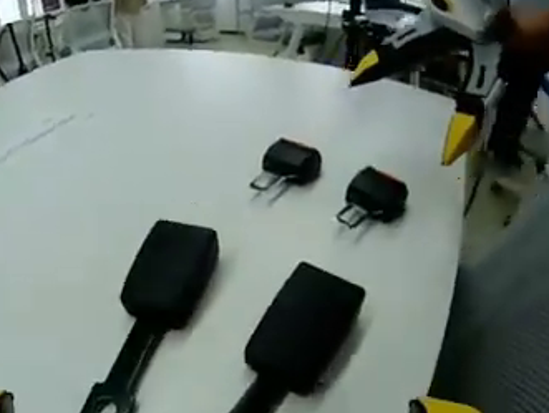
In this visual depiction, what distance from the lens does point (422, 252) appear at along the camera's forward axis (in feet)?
0.98

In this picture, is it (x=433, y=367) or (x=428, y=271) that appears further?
(x=428, y=271)

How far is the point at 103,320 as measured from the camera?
0.708ft

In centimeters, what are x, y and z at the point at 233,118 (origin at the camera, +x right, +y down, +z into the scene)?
(-5.7, -12.6, 49.2)

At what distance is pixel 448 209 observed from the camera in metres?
0.35

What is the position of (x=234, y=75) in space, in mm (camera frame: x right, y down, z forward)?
(-71, -261, 661)

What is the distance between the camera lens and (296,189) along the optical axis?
35.7 centimetres

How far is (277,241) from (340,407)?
0.487ft

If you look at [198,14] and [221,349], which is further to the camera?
[198,14]

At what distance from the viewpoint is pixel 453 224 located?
0.33m

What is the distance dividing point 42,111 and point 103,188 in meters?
0.33

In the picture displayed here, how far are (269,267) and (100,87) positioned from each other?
22.00 inches

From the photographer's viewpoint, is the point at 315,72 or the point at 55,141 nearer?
the point at 55,141

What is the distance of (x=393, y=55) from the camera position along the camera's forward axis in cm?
31.7

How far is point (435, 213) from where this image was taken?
1.142 ft

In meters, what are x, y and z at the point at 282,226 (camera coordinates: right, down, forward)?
(0.008, 0.018, 0.312)

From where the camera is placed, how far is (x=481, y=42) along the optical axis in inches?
9.92

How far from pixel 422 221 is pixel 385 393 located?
18.9 cm

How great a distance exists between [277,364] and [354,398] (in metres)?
0.06

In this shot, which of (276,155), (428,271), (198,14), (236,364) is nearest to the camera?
(236,364)

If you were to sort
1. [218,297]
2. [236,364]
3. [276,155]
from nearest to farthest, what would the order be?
[236,364] < [218,297] < [276,155]

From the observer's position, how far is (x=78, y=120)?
1.578ft

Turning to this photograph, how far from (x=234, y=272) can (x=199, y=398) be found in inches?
4.11
